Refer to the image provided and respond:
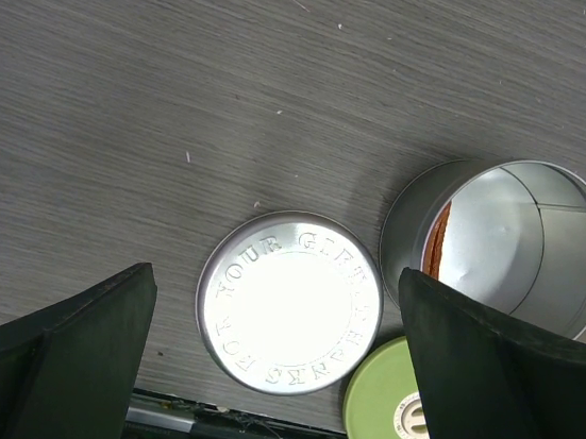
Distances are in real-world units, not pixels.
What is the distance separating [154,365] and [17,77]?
207mm

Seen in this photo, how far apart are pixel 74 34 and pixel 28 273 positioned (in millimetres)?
155

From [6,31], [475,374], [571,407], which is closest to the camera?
[571,407]

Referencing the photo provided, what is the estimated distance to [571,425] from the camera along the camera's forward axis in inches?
2.49

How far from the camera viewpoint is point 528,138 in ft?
1.062

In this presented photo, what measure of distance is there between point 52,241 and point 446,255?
278mm

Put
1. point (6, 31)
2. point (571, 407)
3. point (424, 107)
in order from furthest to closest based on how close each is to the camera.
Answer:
point (424, 107) → point (6, 31) → point (571, 407)

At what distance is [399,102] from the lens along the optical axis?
300 millimetres

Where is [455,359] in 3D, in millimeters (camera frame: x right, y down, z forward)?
(40, 35, 102)

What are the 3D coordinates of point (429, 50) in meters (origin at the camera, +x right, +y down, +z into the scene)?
(0.097, -0.121, 0.300)

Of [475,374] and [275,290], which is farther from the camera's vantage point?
[275,290]

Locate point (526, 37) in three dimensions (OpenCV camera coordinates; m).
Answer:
(0.174, -0.136, 0.314)

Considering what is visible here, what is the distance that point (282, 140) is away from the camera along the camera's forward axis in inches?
11.29

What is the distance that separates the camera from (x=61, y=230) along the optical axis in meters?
0.265

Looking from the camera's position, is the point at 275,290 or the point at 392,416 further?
the point at 392,416

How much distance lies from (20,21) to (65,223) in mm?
125

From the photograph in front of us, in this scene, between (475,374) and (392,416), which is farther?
(392,416)

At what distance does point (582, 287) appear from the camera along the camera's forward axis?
11.40 inches

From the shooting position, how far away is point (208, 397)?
0.296 m

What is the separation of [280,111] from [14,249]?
0.643ft

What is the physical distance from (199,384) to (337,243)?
141mm

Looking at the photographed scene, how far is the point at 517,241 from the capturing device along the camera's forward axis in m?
0.329

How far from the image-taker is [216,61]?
272mm
